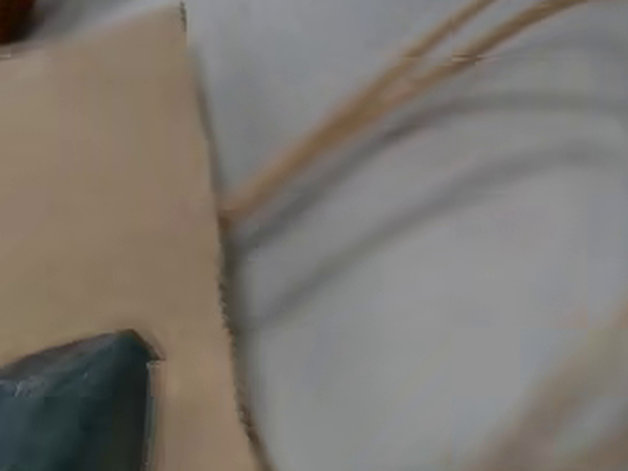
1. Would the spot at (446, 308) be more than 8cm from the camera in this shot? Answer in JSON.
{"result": true}
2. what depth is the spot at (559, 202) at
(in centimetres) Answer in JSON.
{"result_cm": 13}
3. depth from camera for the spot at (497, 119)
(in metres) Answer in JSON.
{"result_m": 0.15}
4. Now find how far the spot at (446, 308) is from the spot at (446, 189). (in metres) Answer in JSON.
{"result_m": 0.02}
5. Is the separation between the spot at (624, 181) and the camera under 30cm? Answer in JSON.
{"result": true}
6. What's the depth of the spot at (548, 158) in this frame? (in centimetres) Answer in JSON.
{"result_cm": 14}
